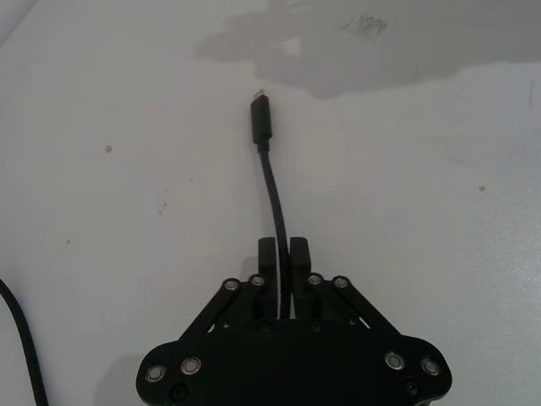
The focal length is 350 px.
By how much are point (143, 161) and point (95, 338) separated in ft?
0.358

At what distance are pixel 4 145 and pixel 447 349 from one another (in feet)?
1.062

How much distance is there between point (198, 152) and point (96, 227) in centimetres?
8.0

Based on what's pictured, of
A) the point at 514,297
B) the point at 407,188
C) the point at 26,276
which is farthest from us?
the point at 26,276

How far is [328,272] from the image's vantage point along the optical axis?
0.175 m

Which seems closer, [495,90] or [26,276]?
[495,90]

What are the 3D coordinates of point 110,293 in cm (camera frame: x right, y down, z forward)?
(-9.2, 5.2, 20.2)

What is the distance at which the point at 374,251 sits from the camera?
17.2 cm

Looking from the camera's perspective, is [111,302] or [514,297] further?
[111,302]

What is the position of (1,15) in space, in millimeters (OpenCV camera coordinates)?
(-249, -173, 323)

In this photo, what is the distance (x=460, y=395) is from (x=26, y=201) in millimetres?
279

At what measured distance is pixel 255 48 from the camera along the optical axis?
23.8 cm

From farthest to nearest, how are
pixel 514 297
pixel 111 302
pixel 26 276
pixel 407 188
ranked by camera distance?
pixel 26 276, pixel 111 302, pixel 407 188, pixel 514 297

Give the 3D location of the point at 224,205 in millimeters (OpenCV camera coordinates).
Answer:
(-27, 2, 203)

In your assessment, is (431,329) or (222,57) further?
(222,57)

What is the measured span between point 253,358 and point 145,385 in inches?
1.21

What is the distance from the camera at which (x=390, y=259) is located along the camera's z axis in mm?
169

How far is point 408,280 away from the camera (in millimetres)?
163

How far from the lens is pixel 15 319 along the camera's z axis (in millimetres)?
209

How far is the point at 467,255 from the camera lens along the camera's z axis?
0.161 m

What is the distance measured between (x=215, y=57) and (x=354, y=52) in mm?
95

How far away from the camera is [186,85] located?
0.243 meters

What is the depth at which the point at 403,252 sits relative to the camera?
0.168 meters
